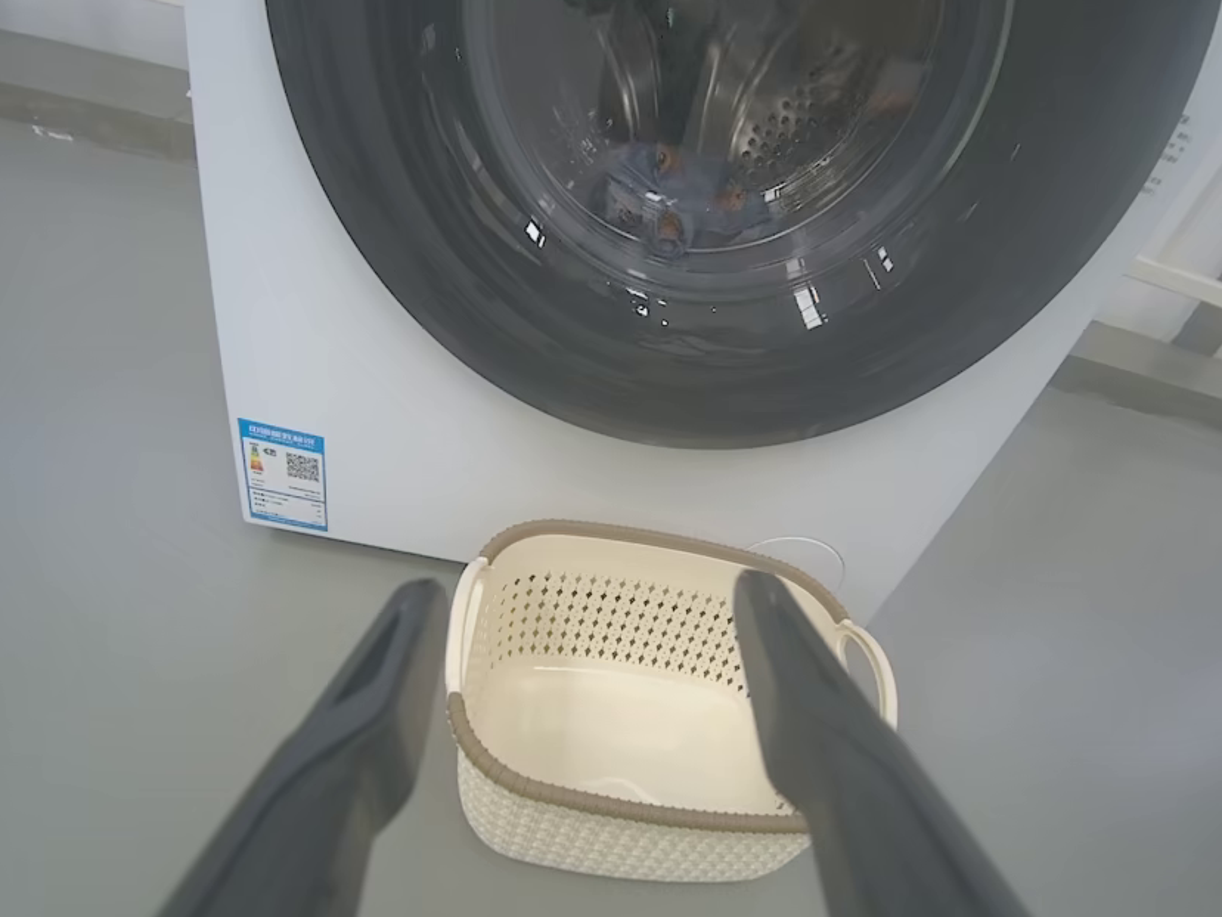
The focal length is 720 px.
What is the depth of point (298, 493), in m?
0.559
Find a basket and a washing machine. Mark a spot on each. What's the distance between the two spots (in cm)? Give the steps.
Basket: pixel (555, 665), depth ~ 56.9 cm
Washing machine: pixel (679, 219), depth ~ 45.9 cm
Gap in the image plane ~ 32.7 cm
Depth gap = 56.9 - 45.9 = 11.0 cm
Straight-line distance = sqrt(gap in the image plane**2 + depth gap**2) = sqrt(32.7**2 + 11.0**2) = 34.5 cm
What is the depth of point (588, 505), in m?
0.560
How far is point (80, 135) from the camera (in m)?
1.029
